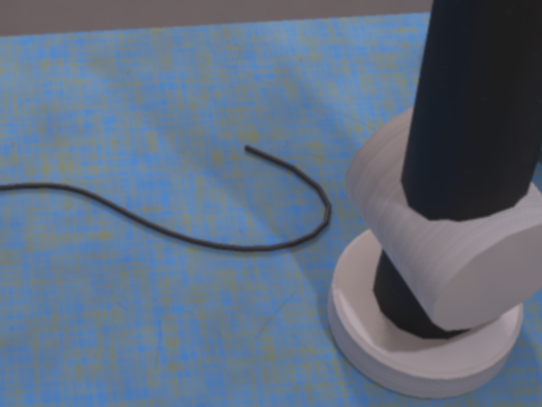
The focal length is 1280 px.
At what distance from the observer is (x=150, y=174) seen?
3.389 feet

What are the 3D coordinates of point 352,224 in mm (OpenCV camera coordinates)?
(65, 16, 1023)

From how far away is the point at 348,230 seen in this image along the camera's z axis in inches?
40.09

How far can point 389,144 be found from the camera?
0.851 m

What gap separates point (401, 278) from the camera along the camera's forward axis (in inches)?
34.94

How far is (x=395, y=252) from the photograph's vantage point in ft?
2.795

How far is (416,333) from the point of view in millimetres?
919

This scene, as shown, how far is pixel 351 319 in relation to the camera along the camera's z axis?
92.4cm

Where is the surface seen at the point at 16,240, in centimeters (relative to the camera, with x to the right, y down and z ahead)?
(-19.6, 2.8, 98.0)

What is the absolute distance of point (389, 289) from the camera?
90.7 centimetres

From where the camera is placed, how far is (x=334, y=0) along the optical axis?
230.1 cm
